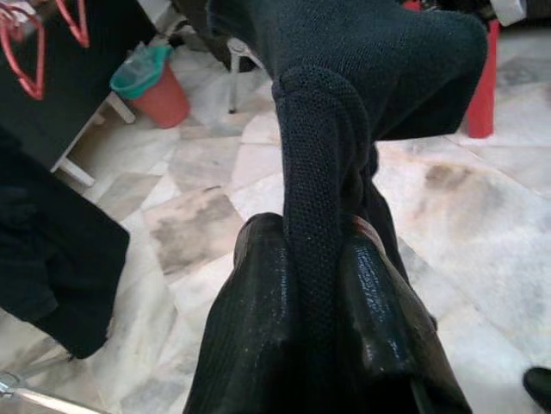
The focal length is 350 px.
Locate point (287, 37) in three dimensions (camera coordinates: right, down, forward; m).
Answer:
(0.002, -0.048, 0.099)

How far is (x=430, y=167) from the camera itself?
999mm

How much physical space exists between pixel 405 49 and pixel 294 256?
70 millimetres

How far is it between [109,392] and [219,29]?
1092mm

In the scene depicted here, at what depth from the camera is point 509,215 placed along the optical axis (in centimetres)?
85.6

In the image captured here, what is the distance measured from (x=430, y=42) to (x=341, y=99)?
0.042 meters

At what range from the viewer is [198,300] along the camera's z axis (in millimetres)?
1022

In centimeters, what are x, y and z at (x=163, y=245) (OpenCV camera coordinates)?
(-39.9, 13.6, 119.3)

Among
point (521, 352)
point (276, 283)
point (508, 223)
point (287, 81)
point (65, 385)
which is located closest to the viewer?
point (276, 283)

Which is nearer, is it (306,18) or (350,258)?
(350,258)

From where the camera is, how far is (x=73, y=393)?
1005 mm

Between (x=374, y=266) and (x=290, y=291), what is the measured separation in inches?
0.66

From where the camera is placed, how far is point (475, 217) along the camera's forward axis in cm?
87.8

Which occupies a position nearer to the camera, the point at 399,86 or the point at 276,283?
the point at 276,283

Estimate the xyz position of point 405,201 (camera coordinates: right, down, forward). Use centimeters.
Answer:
(35.0, -1.2, 96.8)

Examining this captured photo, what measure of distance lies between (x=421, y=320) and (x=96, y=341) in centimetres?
107.6

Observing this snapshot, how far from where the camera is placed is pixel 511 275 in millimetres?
781

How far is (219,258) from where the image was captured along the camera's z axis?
107.6 centimetres

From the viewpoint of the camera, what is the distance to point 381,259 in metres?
0.068

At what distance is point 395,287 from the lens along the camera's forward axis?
62mm

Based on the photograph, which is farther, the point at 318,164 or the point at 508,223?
the point at 508,223

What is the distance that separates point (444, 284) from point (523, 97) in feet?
2.075

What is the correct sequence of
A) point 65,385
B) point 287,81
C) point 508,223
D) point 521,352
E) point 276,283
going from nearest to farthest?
point 276,283 → point 287,81 → point 521,352 → point 508,223 → point 65,385
